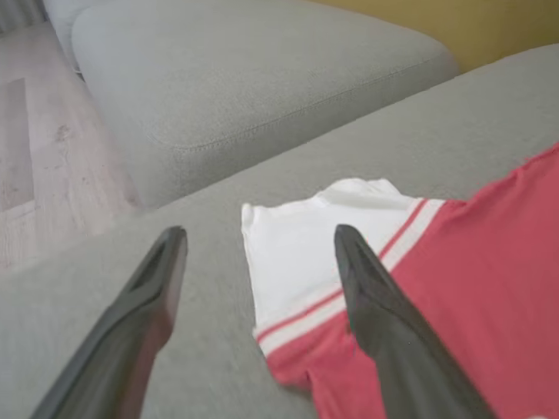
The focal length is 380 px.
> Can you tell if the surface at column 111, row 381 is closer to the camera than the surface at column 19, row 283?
Yes
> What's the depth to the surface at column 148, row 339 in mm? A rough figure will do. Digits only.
74
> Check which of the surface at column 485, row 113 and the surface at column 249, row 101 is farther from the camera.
surface at column 249, row 101
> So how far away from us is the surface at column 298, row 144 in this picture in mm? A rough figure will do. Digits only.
528
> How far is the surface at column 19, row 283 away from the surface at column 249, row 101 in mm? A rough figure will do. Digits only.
360
